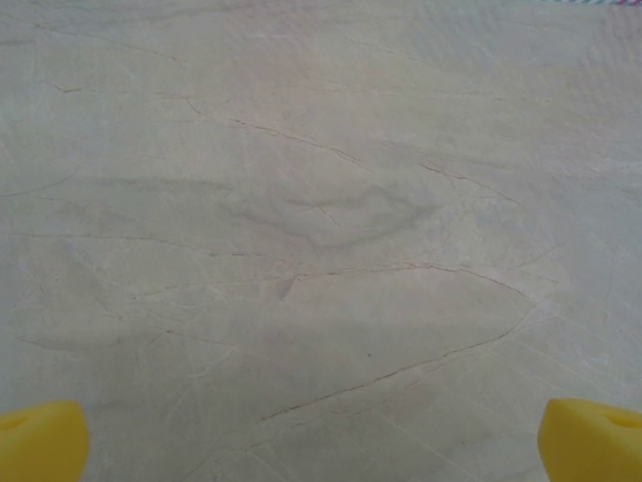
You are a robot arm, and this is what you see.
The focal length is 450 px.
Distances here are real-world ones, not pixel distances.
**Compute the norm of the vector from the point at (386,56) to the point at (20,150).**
222mm

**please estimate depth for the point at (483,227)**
212mm

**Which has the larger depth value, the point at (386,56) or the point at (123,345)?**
The point at (386,56)

